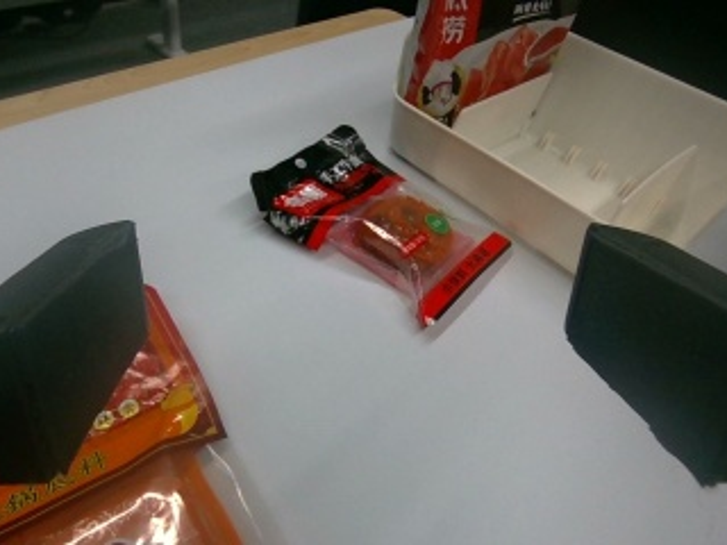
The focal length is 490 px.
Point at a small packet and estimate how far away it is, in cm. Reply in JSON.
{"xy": [335, 198], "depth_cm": 33.2}
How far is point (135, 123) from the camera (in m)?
0.388
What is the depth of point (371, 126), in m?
0.430
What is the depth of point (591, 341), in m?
0.088
